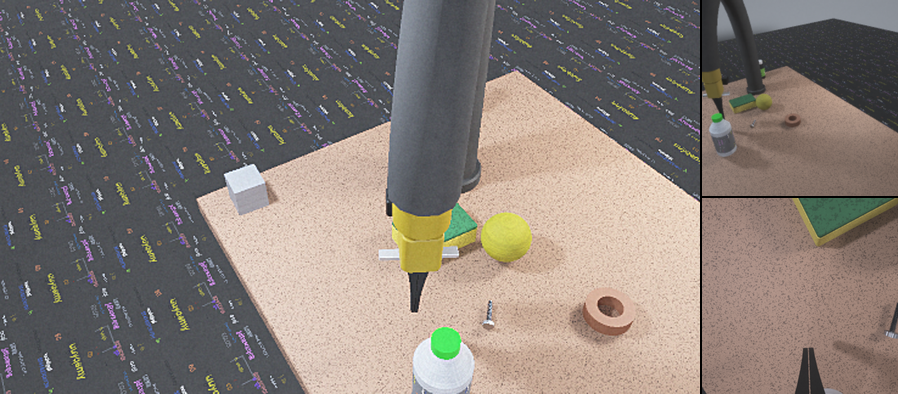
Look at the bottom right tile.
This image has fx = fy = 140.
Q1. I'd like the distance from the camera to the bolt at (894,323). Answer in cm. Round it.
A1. 15 centimeters.

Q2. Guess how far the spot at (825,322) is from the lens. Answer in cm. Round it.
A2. 16 centimeters.

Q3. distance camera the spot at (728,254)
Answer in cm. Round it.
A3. 16 centimeters.

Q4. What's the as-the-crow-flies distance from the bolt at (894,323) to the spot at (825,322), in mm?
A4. 76 millimeters.

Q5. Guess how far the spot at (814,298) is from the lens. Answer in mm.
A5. 161 millimeters.

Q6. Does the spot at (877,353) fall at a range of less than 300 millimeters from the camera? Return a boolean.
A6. True

